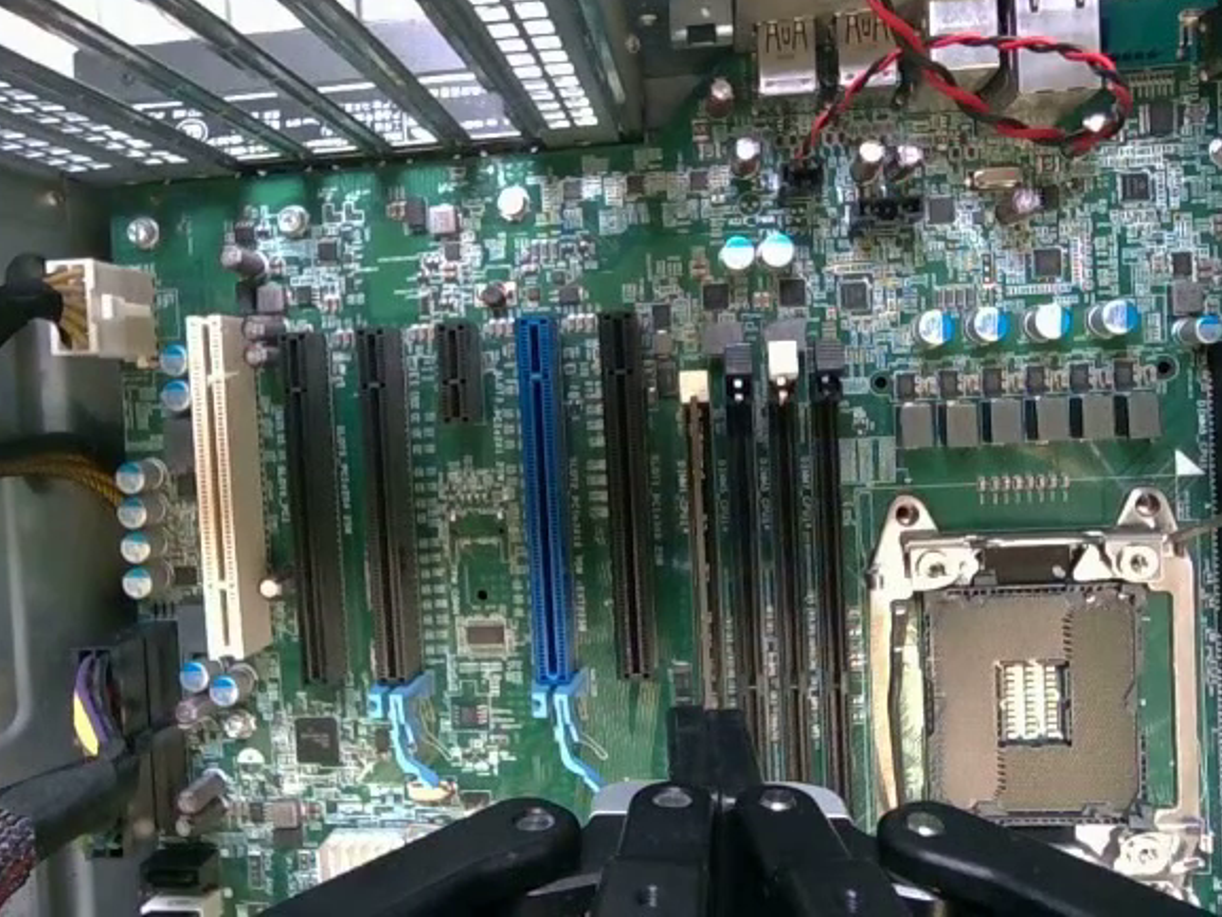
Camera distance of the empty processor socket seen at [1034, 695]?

Close to 20.2 centimetres.

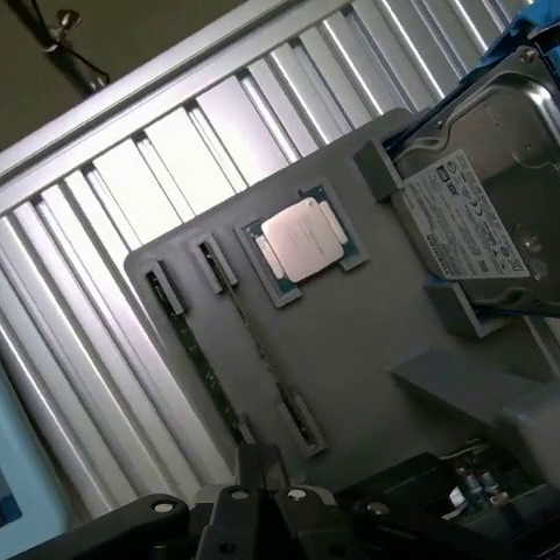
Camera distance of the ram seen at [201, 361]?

Close to 27.9 centimetres.

